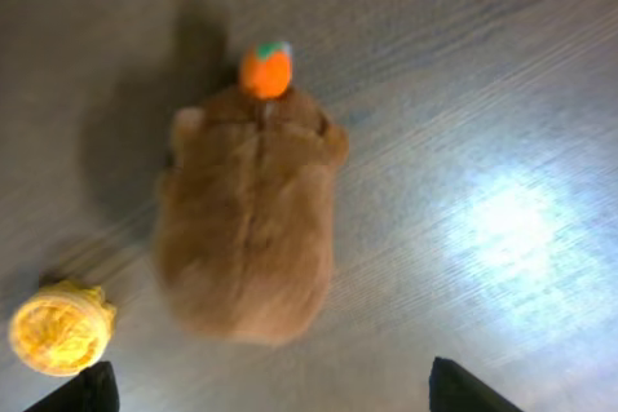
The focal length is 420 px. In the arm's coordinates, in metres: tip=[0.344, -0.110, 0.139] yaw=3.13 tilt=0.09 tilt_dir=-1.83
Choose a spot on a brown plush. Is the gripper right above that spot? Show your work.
Brown plush: at (247, 185)
Spot straight below the gripper: (259, 272)
Gap right in the image ≈ -0.004 m
Gap up in the image ≈ 0.030 m
Image right, in the arm's axes = (cos(yaw), sin(yaw)) = (cos(3.13), sin(3.13)) = (-1.000, 0.012)
Image up, in the arm's axes = (-sin(yaw), cos(yaw)) = (-0.012, -1.000)
Move = gap right · image right + gap up · image up = -0.004 · (-1.000, 0.012) + 0.030 · (-0.012, -1.000) = (0.004, -0.030) m
Target = tip + move = (0.344, -0.110) + (0.004, -0.030) = (0.348, -0.140) m
Length of the move = √(0.004² + (-0.030)²) = 0.030 m
Lined up (within 0.02 m)? 0.030 ≥ 0.02, so no
